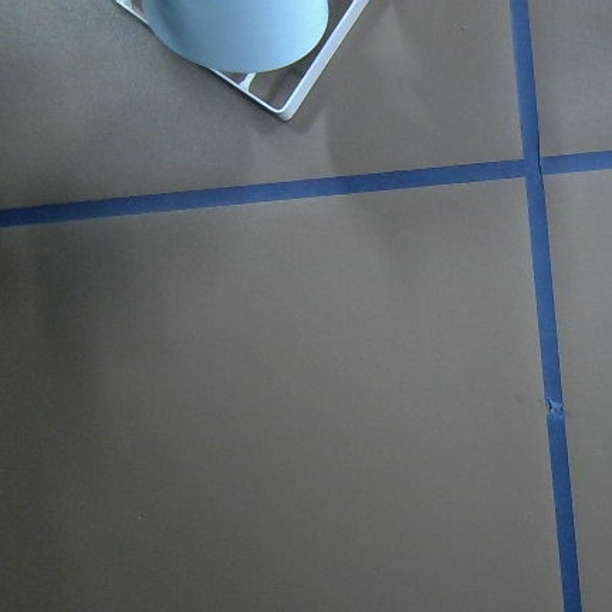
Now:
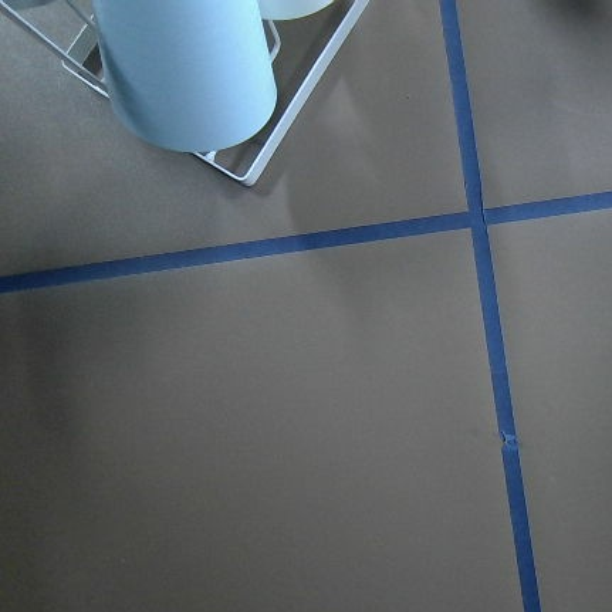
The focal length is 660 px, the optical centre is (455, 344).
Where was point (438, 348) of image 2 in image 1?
[483, 307]
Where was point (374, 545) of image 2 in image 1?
[406, 513]
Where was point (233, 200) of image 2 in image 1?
[267, 136]
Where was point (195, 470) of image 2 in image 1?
[218, 426]
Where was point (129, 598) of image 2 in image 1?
[145, 558]
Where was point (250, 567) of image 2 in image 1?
[275, 530]
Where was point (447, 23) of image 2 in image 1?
out of view
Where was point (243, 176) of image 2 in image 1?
[280, 109]
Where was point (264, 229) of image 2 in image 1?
[301, 168]
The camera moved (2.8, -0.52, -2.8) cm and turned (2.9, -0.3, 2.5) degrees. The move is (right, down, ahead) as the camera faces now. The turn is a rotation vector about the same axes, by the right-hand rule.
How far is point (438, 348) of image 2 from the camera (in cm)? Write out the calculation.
Same point in image 1: (483, 307)
Lens distortion: small
Without the rotation = (483, 307) rotated by (-2.9, 0.3, -2.5) degrees = (486, 339)
Parallax in x = 486 - 438 = 48 px
Pixels from centre = 486 - 455 = 31 px
Depth = (focal length × move right - pixels from centre × move ahead) / parallax = (660 × 2.8 - 31 × (-2.8)) / 48 = (1848 - (-86.8)) / 48 = 1934.8 / 48 = 40.3 cm
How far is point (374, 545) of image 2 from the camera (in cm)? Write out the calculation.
Same point in image 1: (406, 513)
Lens distortion: small
Without the rotation = (406, 513) rotated by (-2.9, 0.3, -2.5) degrees = (417, 551)
Parallax in x = 417 - 374 = 43 px
Pixels from centre = 417 - 455 = -38 px
Depth = (focal length × move right - pixels from centre × move ahead) / parallax = (660 × 2.8 - (-38) × (-2.8)) / 43 = (1848 - 106.4) / 43 = 1741.6 / 43 = 40.5 cm
